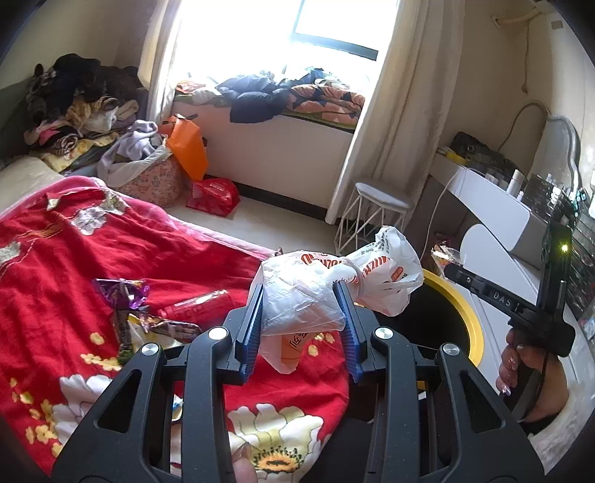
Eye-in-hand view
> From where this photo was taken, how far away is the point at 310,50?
1594 mm
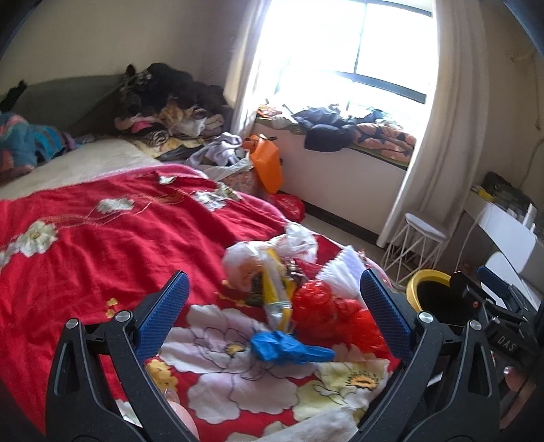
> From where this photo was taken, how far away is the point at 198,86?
1574 mm
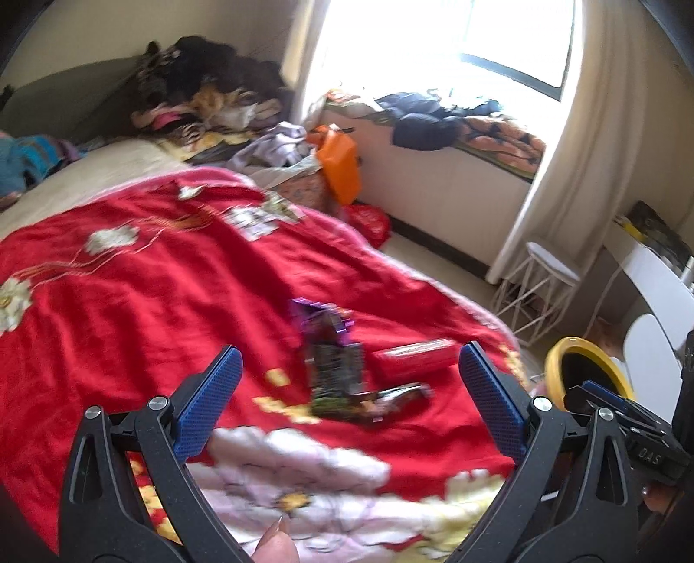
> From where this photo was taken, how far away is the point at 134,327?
193 mm
